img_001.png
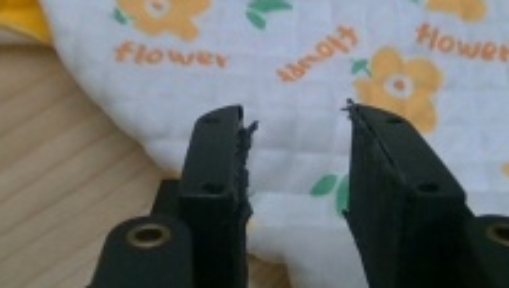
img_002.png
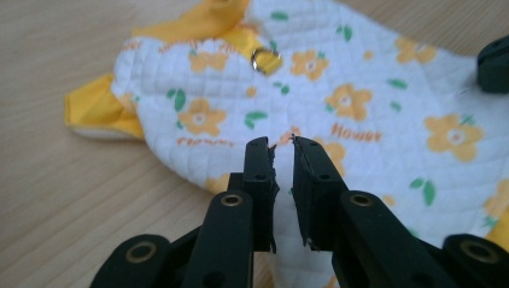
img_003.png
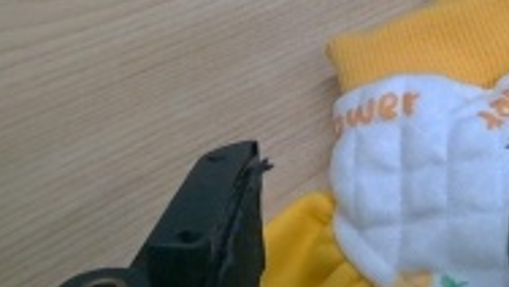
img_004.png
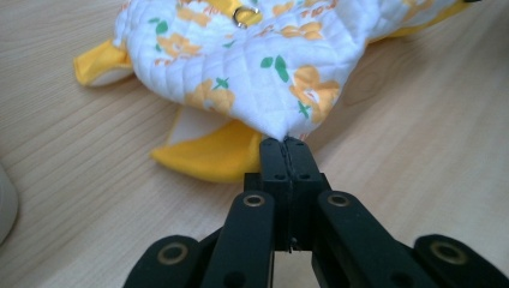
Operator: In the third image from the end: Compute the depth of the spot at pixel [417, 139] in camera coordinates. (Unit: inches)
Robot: 6.0
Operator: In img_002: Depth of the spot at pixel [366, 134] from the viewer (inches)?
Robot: 6.1
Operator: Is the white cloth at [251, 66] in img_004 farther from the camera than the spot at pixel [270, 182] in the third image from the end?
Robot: yes
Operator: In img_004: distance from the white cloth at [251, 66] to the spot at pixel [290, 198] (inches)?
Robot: 2.7
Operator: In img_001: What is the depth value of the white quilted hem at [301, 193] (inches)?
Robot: 5.1
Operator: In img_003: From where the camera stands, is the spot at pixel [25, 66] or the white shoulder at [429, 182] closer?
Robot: white shoulder at [429, 182]
